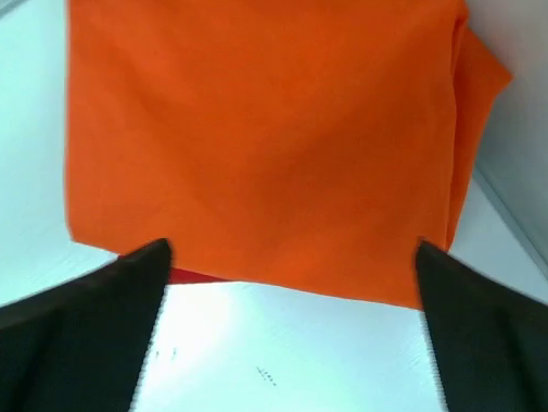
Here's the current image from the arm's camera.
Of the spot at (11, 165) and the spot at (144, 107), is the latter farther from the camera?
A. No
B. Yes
A.
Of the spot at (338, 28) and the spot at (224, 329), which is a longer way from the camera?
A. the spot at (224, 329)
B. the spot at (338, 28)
A.
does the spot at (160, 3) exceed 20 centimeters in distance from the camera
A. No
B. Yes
B.
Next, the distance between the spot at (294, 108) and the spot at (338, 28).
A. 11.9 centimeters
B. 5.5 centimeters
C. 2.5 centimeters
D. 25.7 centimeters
B.
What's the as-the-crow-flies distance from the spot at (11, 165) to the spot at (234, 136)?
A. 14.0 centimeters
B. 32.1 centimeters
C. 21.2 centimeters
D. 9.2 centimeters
C.
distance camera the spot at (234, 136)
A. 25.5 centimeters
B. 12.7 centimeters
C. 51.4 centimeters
A.
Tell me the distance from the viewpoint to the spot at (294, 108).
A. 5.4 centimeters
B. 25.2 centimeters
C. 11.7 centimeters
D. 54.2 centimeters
B.
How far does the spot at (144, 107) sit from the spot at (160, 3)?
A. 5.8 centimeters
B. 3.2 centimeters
A.
